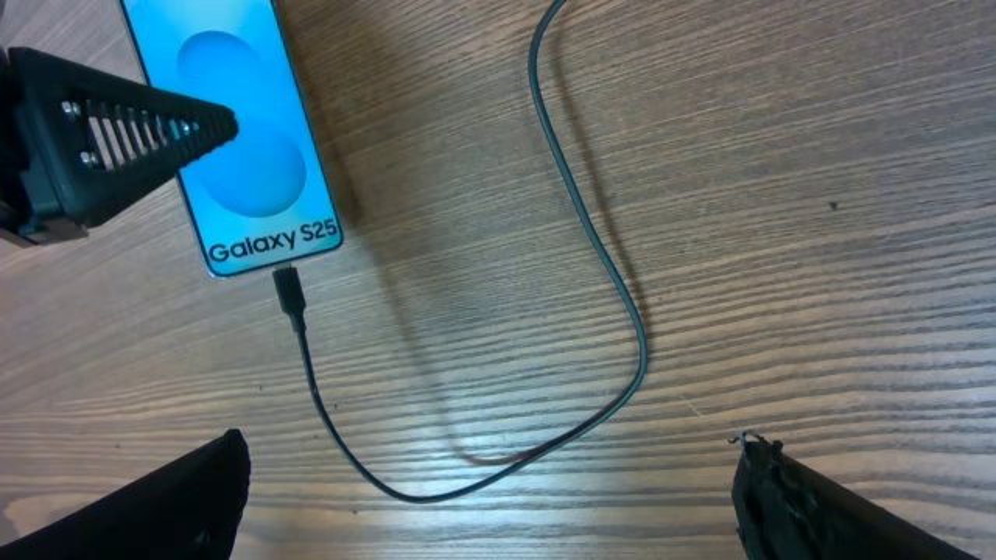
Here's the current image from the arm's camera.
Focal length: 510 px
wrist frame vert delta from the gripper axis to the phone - Up: 7.5 centimetres
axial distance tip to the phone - 20.0 centimetres
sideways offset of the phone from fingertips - Left: 14.1 centimetres
